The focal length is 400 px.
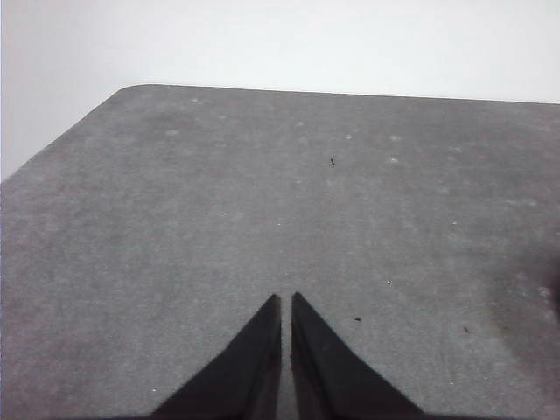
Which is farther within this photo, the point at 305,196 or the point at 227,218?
the point at 305,196

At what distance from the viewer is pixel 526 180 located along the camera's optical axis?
45.4cm

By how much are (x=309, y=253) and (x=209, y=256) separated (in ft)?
0.267

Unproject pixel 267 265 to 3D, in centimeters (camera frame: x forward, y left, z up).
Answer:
(31.4, 1.5, -4.4)

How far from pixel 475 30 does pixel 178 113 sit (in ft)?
1.624

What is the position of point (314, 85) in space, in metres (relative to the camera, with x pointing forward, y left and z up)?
(0.704, -0.049, 0.222)

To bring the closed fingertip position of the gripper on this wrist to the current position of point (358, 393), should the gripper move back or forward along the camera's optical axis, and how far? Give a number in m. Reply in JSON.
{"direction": "back", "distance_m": 0.051}

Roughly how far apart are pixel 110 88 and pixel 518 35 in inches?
27.39

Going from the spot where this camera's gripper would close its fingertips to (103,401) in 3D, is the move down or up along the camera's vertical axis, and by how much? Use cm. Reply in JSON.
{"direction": "down", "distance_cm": 7.4}

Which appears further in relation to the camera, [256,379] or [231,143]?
[231,143]

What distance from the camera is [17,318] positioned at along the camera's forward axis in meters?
0.261

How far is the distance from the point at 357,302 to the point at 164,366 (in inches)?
5.31

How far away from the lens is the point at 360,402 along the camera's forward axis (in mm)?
69

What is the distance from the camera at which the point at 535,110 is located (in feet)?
2.202

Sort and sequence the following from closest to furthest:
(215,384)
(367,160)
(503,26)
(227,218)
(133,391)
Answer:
(215,384) < (133,391) < (227,218) < (367,160) < (503,26)

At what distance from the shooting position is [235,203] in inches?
15.28

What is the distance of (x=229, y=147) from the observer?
497mm

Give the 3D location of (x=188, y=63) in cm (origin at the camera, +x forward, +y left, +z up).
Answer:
(68.4, 16.8, 25.2)

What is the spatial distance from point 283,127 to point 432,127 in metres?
0.221

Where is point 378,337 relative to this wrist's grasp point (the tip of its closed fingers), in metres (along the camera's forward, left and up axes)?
(0.136, -0.059, -0.053)

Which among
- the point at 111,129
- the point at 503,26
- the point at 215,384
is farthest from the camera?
the point at 503,26

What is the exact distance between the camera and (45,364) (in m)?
0.233

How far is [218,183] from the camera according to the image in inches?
16.54

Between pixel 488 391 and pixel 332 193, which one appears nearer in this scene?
pixel 488 391

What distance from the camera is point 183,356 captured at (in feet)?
0.792

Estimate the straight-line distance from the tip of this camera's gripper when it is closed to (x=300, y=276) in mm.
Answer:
184

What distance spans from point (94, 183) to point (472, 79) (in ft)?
2.056
